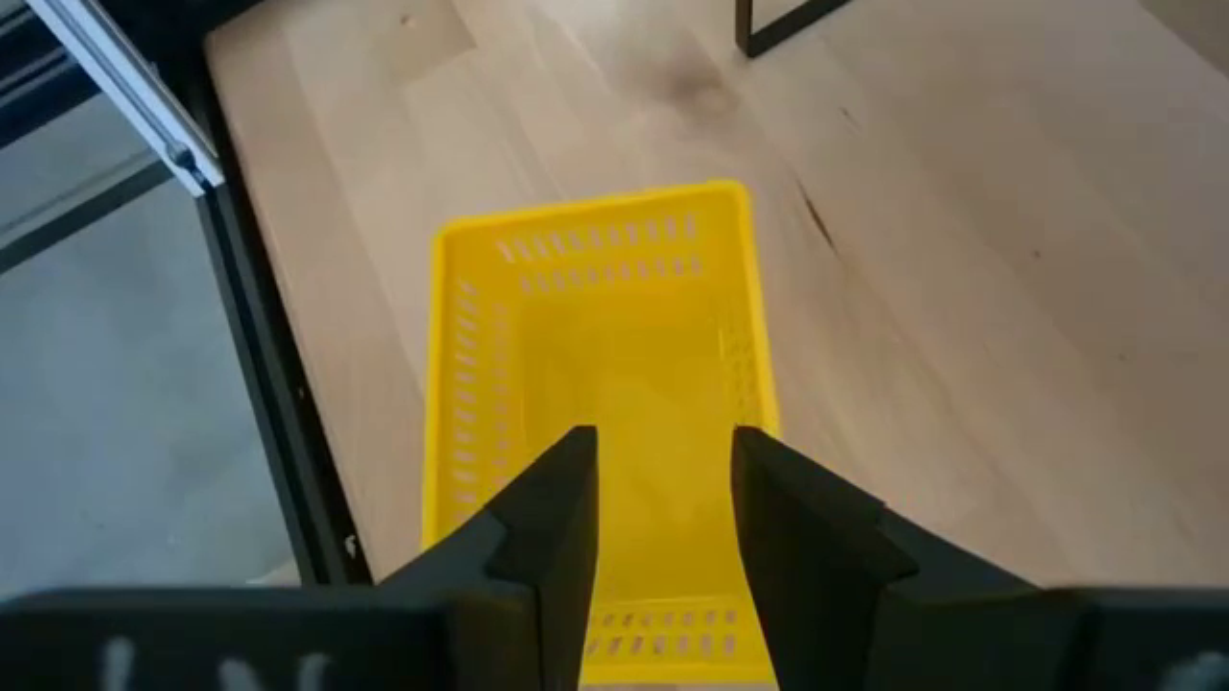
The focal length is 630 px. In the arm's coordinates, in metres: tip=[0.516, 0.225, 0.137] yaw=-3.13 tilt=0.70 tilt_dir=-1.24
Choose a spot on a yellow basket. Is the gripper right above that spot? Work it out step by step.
Yellow basket: at (600, 313)
Where the gripper would land: (732, 498)
Offset right in the picture ≈ -0.050 m
Offset up in the picture ≈ 0.075 m
Picture right, in the arm's axes = (cos(yaw), sin(yaw)) = (cos(-3.13), sin(-3.13)) = (-1.000, -0.012)
Picture up, in the arm's axes = (-sin(yaw), cos(yaw)) = (0.012, -1.000)
Move = offset right × picture right + offset up × picture up = -0.050 × (-1.000, -0.012) + 0.075 × (0.012, -1.000) = (0.051, -0.074) m
Goal = tip + move = (0.516, 0.225) + (0.051, -0.074) = (0.567, 0.151) m
Length of the move = √(0.051² + (-0.074)²) = 0.090 m
Lined up (within 0.02 m)? 0.090 ≥ 0.02, so no
